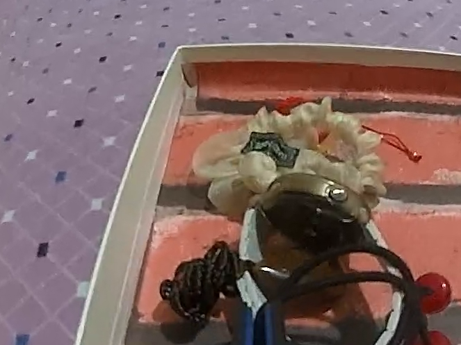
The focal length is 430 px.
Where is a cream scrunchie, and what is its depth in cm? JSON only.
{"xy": [333, 144], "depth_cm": 20.2}
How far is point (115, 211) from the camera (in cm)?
15.2
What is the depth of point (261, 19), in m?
0.367
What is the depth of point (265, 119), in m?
0.211
